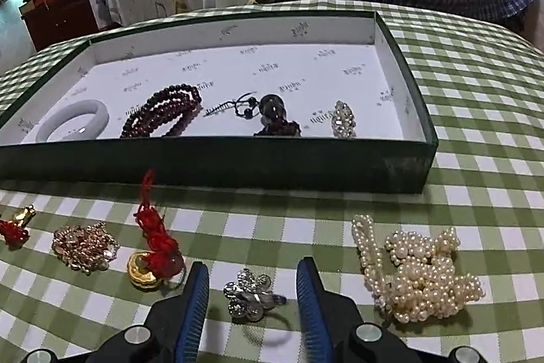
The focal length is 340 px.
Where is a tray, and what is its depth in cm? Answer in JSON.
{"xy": [206, 169], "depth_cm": 17.6}
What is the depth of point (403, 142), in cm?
13.9
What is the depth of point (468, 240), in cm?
13.8
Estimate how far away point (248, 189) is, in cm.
18.2
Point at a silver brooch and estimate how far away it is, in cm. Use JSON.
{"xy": [250, 295], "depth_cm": 13.1}
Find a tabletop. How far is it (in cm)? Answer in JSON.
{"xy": [533, 229], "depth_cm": 13.2}
